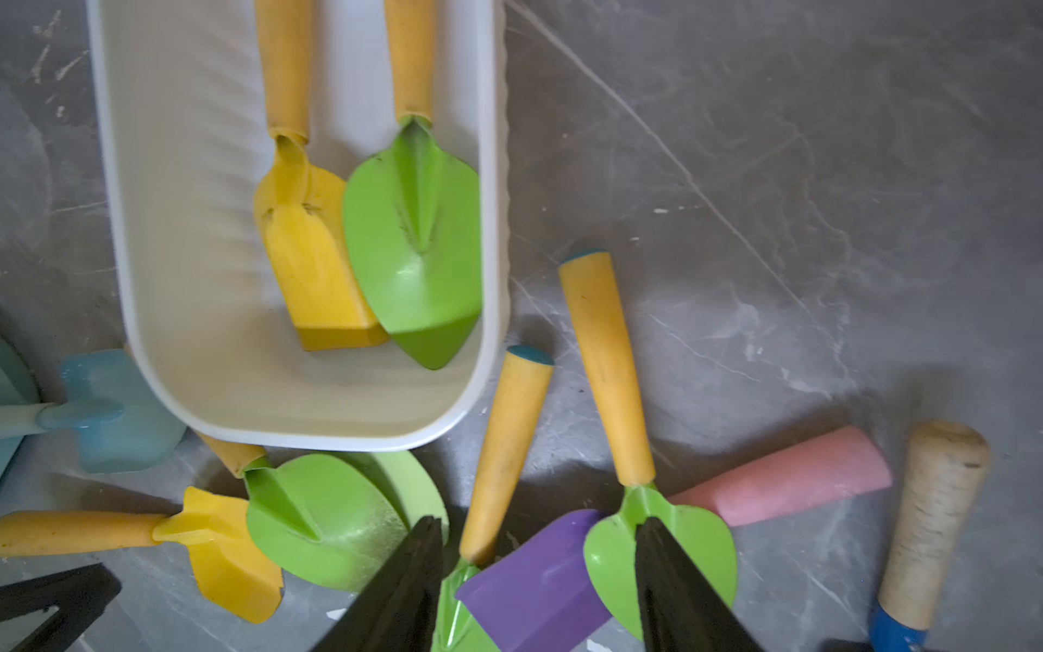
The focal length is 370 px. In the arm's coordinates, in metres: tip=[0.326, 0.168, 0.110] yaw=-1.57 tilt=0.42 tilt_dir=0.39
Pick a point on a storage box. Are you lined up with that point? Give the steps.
Storage box: at (186, 225)
Going straight down, the gripper lands at: (566, 412)
Gap right in the image ≈ -0.175 m
Gap up in the image ≈ 0.088 m
Image right, in the arm's axes = (cos(yaw), sin(yaw)) = (cos(-1.57), sin(-1.57)) = (0.001, -1.000)
Image up, in the arm's axes = (-sin(yaw), cos(yaw)) = (1.000, 0.001)
Move = gap right × image right + gap up × image up = -0.175 × (0.001, -1.000) + 0.088 × (1.000, 0.001) = (0.088, 0.175) m
New position = tip + move = (0.326, 0.168) + (0.088, 0.175) = (0.414, 0.343) m
Length of the move = √(0.088² + 0.175²) = 0.196 m
Lined up (within 0.02 m)? 0.196 ≥ 0.02, so no
